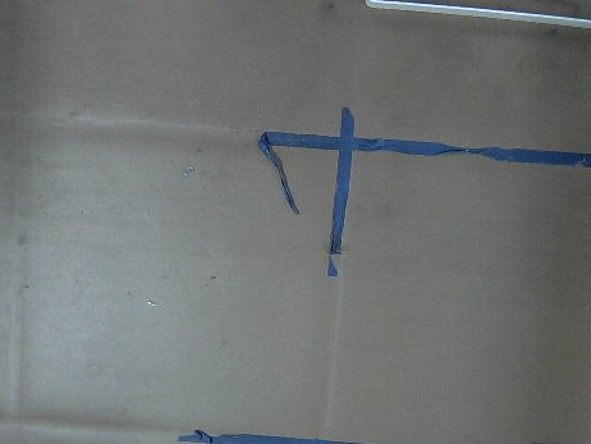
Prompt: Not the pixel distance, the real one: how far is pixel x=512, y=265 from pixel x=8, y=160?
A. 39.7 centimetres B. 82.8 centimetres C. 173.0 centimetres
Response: A

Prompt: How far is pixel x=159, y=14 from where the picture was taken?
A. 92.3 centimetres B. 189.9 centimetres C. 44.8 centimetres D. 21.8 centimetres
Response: C

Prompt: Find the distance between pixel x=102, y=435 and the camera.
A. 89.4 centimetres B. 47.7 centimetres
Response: B

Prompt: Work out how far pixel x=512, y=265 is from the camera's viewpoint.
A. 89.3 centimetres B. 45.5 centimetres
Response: B

